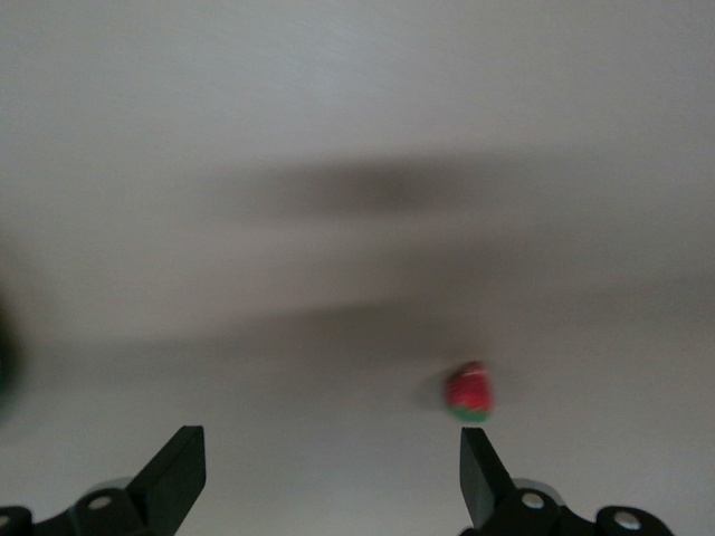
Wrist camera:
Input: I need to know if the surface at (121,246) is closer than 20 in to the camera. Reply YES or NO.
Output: YES.
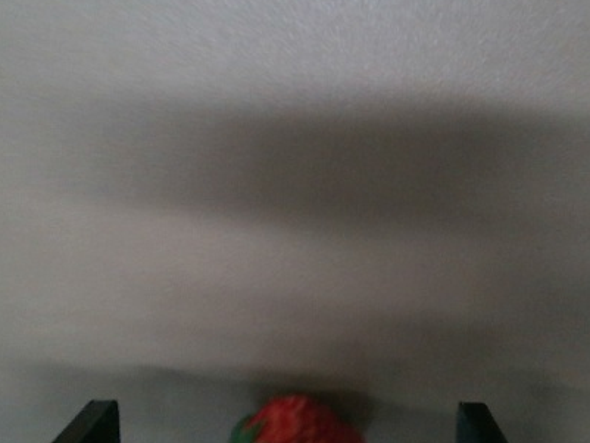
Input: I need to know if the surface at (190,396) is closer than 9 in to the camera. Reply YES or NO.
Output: YES.
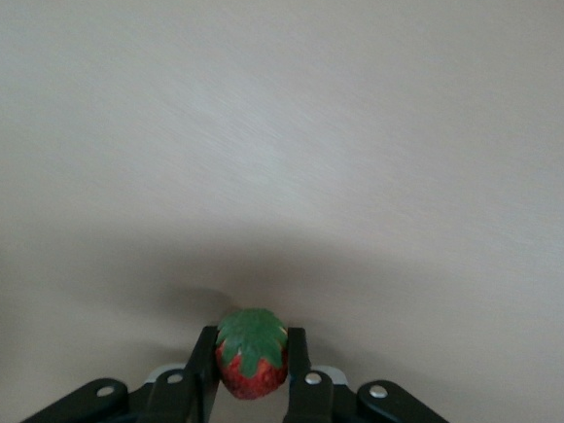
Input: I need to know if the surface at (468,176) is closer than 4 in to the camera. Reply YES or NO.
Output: NO.
